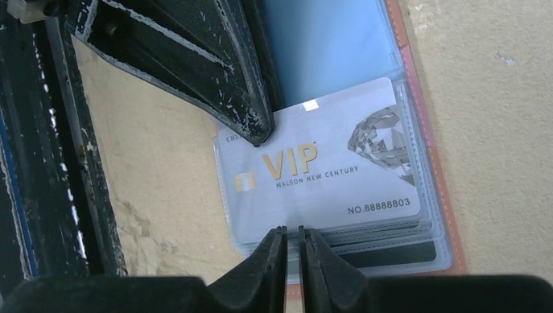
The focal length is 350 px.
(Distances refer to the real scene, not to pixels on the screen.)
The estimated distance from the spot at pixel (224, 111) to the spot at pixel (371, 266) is 9.2 cm.
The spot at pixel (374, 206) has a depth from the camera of 13.4 cm.
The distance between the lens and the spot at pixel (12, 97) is 27.5 cm.
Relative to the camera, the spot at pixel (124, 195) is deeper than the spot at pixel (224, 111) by 8.4 cm.
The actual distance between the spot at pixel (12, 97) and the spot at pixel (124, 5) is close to 20.4 cm.
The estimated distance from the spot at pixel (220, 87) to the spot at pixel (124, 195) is 12.9 cm.
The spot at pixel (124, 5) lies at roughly 13.0 cm from the camera.
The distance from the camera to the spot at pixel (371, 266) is 14.8 cm.
